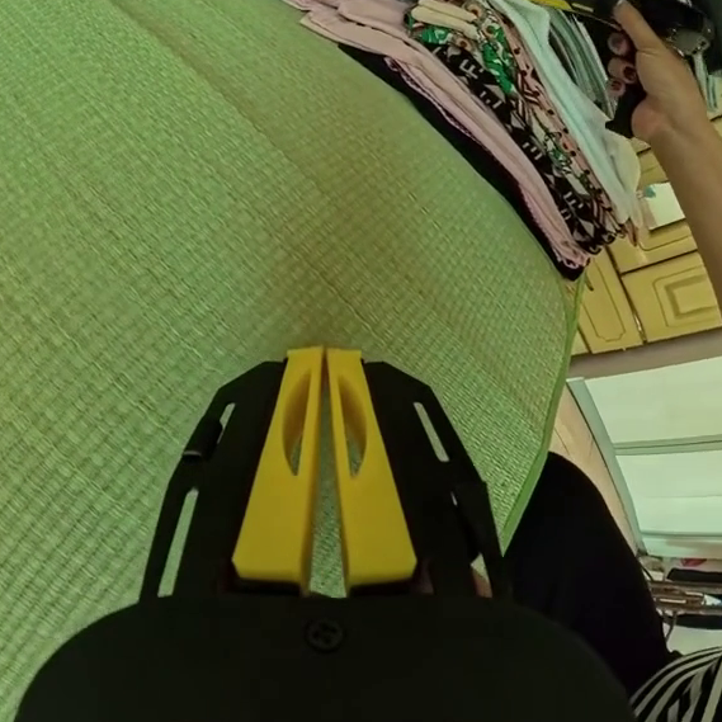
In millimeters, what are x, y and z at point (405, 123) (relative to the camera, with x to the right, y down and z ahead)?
(54, -261, 347)

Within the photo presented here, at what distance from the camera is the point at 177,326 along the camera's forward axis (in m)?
0.185

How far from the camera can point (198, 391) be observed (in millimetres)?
185

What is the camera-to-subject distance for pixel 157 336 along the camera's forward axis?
0.178 m

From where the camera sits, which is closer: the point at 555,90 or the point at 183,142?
the point at 183,142

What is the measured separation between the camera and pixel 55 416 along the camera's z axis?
5.50 inches

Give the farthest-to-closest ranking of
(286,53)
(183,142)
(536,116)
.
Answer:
1. (536,116)
2. (286,53)
3. (183,142)

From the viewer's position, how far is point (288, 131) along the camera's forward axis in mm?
258

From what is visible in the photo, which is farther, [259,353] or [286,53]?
[286,53]

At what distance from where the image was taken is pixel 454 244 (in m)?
0.339

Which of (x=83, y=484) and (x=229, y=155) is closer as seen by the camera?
(x=83, y=484)

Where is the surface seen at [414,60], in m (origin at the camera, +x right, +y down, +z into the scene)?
(0.070, -0.342, 0.324)

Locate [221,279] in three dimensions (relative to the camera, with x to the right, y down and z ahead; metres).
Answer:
(-0.085, -0.050, 0.207)

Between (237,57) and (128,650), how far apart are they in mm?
389

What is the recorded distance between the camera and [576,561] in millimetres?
312

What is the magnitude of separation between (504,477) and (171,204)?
13.74 inches

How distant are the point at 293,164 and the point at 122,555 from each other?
0.947 ft

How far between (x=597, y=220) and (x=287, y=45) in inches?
16.58

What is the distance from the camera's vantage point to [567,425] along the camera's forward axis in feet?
5.694

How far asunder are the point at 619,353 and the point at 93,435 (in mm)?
1972

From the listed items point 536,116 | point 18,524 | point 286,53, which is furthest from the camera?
point 536,116

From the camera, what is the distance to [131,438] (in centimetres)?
16.0

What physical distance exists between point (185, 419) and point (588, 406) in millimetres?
2070
